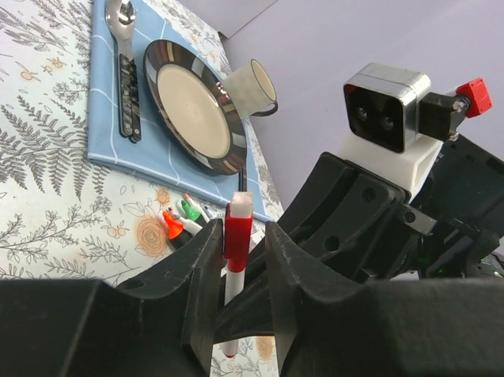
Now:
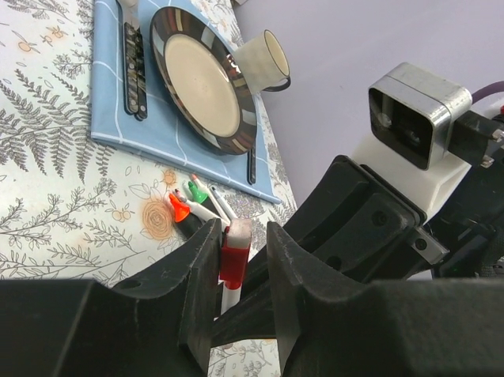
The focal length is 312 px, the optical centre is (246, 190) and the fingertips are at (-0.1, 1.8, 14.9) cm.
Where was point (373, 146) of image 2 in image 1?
[353, 143]
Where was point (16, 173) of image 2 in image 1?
[15, 190]
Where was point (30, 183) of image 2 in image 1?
[29, 200]
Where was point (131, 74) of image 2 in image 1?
[126, 100]
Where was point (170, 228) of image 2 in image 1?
[164, 245]
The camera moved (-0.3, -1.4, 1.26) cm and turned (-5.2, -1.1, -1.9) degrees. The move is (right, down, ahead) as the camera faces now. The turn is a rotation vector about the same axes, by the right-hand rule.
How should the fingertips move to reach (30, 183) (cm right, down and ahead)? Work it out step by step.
In image 1: (29, 200)
Lens distortion: small
Without the rotation = (29, 200) rotated by (5.2, 1.1, 1.9) degrees = (38, 165)
Shift in y = 165 - 183 = -18 px
Pixels from centre = 165 - 190 = -25 px
Depth = (focal length · move down - pixels from centre · move ahead) / shift = (312 · (-1.4) - (-25) · 1.26) / (-18) = (-436.8 - (-31.5)) / (-18) = -405.3 / (-18) = 22.5 cm
Right of the camera ≈ -15.8 cm
Down from the camera ≈ -0.5 cm
Offset = (right, down, depth) - fingertips = (-15.8, -0.5, 22.5) - (-0.1, 1.8, 14.9) = (-15.7, -2.3, 7.6) cm
If I closed now, would that point be between the fingertips? no
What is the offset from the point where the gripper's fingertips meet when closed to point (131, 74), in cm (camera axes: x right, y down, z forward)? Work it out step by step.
In image 1: (126, 100)
Lens distortion: small
Without the rotation = (126, 100) rotated by (5.2, 1.1, 1.9) degrees = (133, 65)
Shift in y = 65 - 74 = -9 px, too small to triangulate
Depth by eye ≈ 33.5 cm
Right of the camera ≈ -12.4 cm
Down from the camera ≈ -12.6 cm
Offset = (right, down, depth) - fingertips = (-12.4, -12.6, 33.5) - (-0.1, 1.8, 14.9) = (-12.3, -14.4, 18.6) cm
If I closed now, would that point be between the fingertips? no
